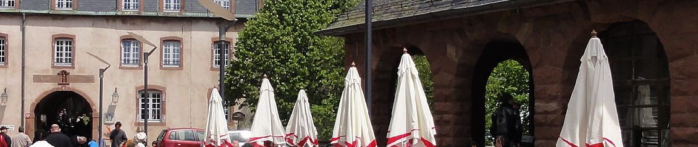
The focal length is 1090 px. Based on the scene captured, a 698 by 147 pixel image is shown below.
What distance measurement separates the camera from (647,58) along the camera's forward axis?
1566 cm

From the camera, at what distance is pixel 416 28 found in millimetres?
19044

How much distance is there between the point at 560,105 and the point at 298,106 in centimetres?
481

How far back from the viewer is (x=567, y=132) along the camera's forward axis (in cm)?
1197

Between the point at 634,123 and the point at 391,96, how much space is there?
6383 millimetres

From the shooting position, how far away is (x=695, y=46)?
13.9 meters

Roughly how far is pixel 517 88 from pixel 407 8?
2489 centimetres

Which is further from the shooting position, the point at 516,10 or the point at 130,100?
the point at 130,100

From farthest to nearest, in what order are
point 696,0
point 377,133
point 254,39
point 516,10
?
point 254,39 > point 377,133 > point 516,10 > point 696,0

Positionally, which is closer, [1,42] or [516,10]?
[516,10]

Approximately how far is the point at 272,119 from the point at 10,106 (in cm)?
2567

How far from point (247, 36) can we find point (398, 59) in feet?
58.2

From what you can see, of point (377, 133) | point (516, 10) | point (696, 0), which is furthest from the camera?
point (377, 133)

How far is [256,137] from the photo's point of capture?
741 inches

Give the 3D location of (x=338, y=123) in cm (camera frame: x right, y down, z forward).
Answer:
(-16, 73, 1601)

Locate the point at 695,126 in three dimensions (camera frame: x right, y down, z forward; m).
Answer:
(4.34, 0.67, 14.04)

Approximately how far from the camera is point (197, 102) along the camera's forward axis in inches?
1722

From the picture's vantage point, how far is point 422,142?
1409 centimetres

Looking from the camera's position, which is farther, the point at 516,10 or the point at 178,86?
the point at 178,86

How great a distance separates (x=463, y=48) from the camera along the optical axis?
17.9 meters

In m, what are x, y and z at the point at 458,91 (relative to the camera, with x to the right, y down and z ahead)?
(1.82, 0.29, 18.32)

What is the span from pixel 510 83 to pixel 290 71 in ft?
35.2

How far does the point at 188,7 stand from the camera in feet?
142
